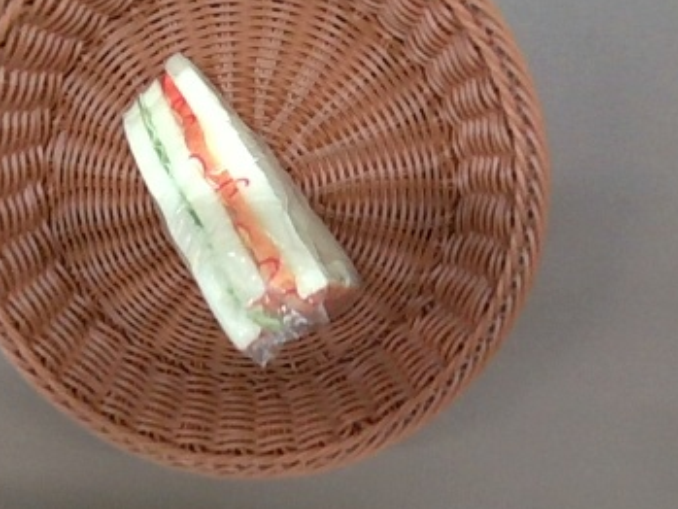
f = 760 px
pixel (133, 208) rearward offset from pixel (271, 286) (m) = 0.100
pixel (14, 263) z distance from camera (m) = 0.384
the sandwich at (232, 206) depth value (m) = 0.319
